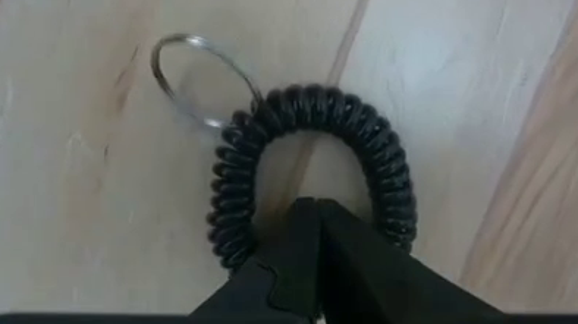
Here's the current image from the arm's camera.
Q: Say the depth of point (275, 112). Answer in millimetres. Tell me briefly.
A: Looks like 102 millimetres.
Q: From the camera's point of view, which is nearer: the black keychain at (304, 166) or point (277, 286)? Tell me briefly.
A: Going with point (277, 286).
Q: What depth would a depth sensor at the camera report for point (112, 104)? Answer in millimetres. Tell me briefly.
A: 104 millimetres, roughly.
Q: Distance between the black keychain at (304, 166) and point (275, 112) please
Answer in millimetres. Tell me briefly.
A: That's roughly 14 millimetres.
